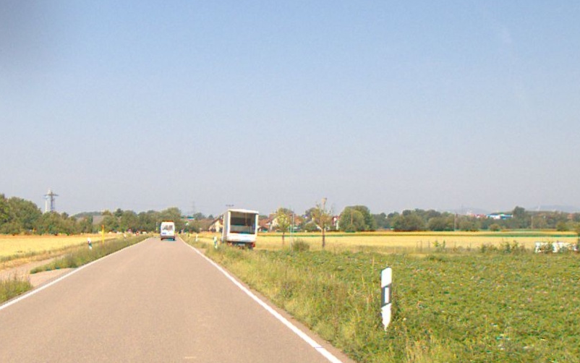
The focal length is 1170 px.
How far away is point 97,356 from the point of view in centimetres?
1389

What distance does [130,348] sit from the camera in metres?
14.7

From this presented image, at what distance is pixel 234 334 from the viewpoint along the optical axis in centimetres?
1703

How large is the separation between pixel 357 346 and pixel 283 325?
15.7 feet

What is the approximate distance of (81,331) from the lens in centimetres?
1741

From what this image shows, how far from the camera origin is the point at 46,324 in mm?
19276

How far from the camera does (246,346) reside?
50.1 feet

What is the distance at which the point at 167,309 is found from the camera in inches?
875

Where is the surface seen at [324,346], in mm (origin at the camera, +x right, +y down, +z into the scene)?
(451, 2095, 15559)

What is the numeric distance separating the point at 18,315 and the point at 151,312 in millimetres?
2529

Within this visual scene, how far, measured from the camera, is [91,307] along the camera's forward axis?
2284 cm

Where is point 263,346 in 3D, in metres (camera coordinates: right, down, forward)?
(-0.35, 2.07, 15.31)

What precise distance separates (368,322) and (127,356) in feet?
11.2

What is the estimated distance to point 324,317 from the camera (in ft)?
59.1

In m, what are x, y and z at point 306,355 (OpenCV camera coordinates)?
(0.21, 2.05, 14.46)
